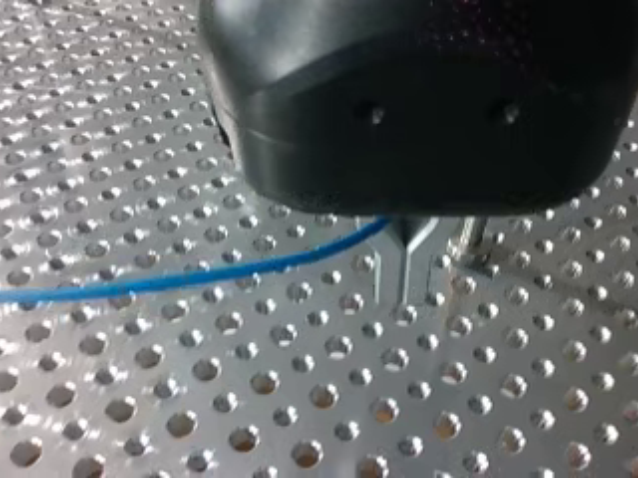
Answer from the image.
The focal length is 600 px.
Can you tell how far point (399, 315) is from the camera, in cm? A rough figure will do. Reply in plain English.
The z-distance from the camera to point (399, 315) is 22 centimetres.
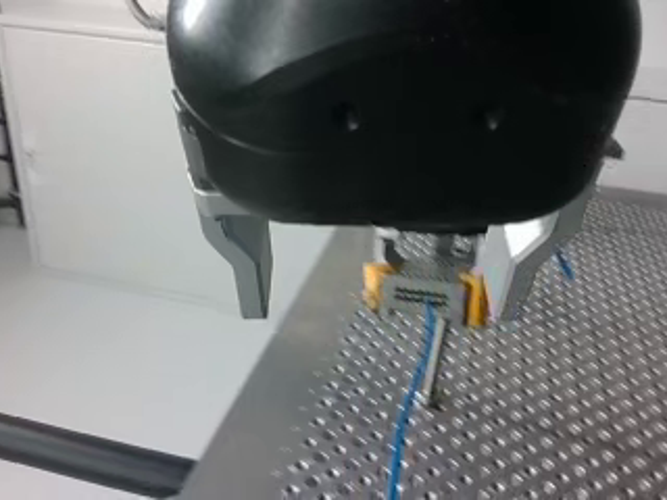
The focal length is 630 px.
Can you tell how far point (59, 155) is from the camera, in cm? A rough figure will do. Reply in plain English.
The z-distance from the camera to point (59, 155) is 164 centimetres.
